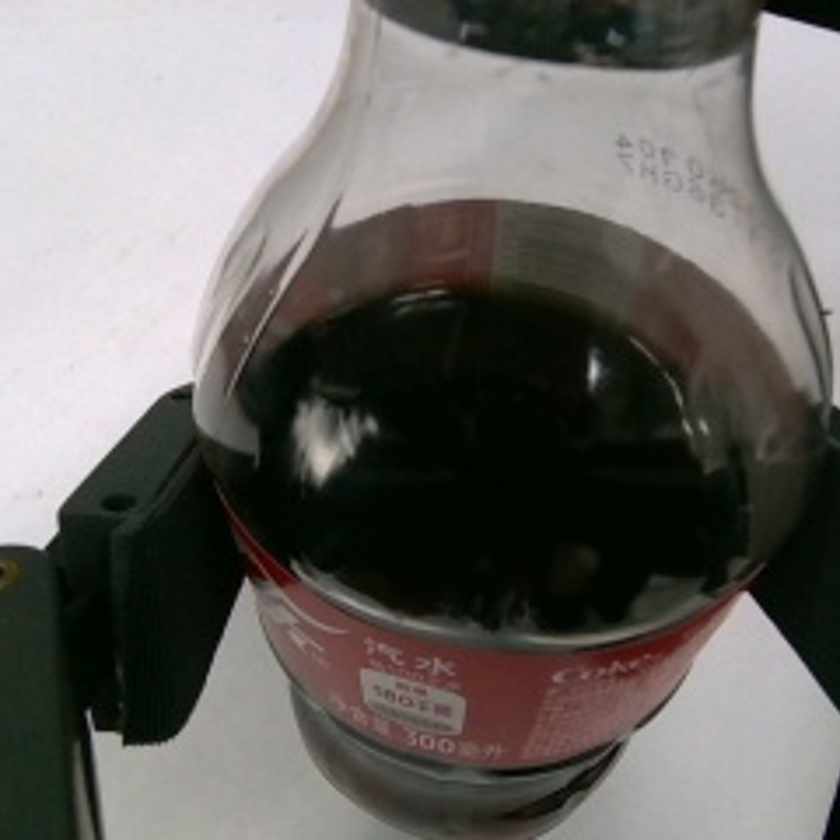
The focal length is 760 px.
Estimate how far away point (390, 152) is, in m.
0.064
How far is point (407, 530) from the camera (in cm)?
6.8
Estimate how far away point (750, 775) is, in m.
0.183
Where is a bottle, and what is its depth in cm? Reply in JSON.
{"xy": [509, 393], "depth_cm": 6.6}
